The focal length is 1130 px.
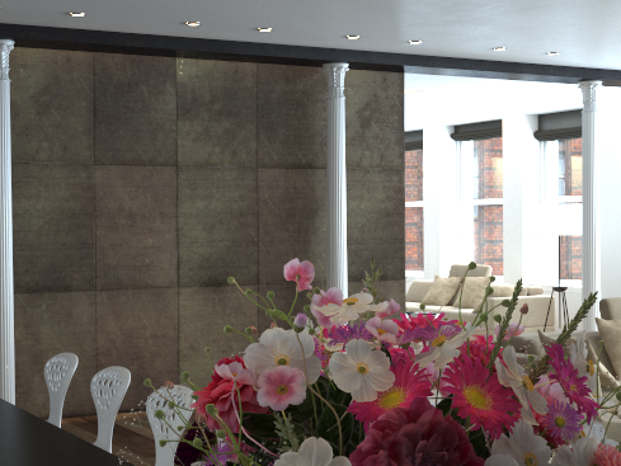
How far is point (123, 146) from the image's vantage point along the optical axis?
9.02 meters

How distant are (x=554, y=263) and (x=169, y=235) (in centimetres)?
777

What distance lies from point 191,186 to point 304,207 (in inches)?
43.4

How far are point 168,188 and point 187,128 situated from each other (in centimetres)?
53

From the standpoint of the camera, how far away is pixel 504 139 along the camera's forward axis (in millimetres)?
15907

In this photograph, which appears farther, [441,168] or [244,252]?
[441,168]

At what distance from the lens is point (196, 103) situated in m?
9.35

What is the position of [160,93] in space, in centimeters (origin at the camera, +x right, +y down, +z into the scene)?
(-123, -115, 918)

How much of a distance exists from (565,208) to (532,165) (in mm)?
2419

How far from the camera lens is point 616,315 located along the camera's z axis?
853 cm

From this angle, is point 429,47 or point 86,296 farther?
point 429,47

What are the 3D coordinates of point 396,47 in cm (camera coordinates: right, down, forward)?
(72, -156, 955)

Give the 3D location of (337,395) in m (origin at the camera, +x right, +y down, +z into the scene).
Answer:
(0.02, 0.15, 1.03)

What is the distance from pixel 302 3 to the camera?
24.8 feet

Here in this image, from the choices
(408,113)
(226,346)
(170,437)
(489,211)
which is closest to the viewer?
(170,437)

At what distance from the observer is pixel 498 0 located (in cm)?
760

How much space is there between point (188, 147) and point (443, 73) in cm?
261

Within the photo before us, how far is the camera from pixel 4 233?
8216 mm

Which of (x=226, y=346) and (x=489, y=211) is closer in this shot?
(x=226, y=346)

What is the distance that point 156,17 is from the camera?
7.96 metres

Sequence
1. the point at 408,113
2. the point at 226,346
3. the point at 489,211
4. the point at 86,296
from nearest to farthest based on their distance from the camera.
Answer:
1. the point at 86,296
2. the point at 226,346
3. the point at 408,113
4. the point at 489,211

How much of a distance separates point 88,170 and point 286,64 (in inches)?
79.0

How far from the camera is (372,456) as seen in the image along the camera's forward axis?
2.89ft
